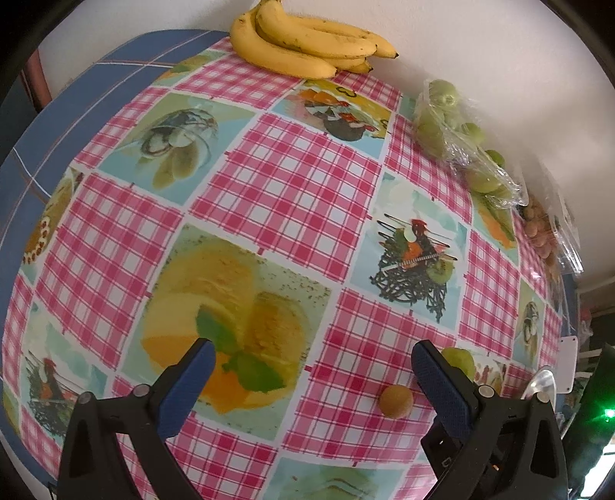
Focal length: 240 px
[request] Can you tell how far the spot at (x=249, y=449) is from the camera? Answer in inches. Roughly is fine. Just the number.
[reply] 5
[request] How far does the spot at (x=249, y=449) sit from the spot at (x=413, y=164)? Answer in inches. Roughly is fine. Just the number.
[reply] 11
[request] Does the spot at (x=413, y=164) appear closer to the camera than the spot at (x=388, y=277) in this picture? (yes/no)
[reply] no
